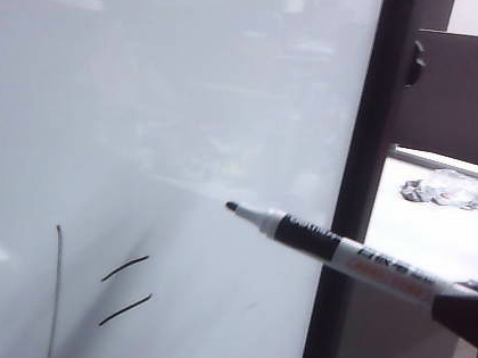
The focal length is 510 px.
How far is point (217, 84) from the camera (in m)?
0.282
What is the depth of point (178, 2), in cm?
24.4
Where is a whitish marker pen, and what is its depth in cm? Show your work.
Location: (343, 254)
Endpoints: (226, 206), (438, 294)
Span in pixels = √((438 - 226)² + (294 - 206)²) = 230 px
Actual span ≈ 10.2 cm
Distance from the camera = focal length · actual span / span in pixels = 510 · 10.2 / 230 = 22.6 cm
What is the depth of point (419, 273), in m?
0.219
